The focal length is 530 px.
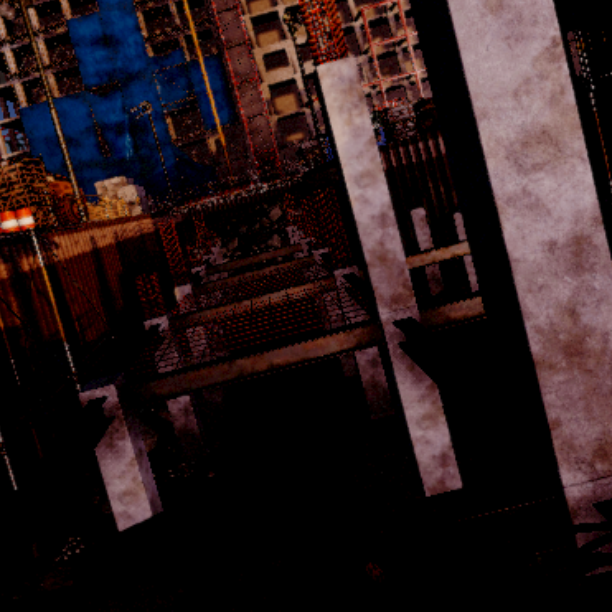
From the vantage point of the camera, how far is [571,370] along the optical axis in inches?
142

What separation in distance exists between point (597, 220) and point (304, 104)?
60619mm

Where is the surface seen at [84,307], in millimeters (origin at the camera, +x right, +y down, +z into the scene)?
(-8630, 35, 19869)

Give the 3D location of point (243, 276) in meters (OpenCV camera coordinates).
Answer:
(-2.28, -1.11, 18.62)

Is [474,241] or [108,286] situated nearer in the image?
[474,241]

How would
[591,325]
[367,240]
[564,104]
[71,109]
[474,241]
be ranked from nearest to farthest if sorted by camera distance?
[564,104] < [591,325] < [474,241] < [367,240] < [71,109]

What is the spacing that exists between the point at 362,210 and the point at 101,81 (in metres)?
57.7

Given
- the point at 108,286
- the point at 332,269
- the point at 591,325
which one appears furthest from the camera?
the point at 108,286

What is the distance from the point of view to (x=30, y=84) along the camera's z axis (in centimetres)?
5787

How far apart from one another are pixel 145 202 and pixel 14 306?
84.2 ft

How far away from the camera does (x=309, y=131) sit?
60214 millimetres

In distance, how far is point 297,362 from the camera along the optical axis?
8.97 m

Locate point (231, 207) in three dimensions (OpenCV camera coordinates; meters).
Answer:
(-7.84, -10.41, 53.54)

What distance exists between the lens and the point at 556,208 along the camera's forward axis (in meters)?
3.39

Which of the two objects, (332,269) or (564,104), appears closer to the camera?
(564,104)

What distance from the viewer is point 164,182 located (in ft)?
190

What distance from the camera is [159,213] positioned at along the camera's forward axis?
3919cm

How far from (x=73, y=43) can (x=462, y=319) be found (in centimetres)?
6088

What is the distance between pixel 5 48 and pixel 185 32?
2120 centimetres

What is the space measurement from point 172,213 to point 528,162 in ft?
146

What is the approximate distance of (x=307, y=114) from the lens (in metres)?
59.7

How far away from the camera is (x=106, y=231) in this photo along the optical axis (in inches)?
971

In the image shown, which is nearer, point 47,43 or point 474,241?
point 474,241
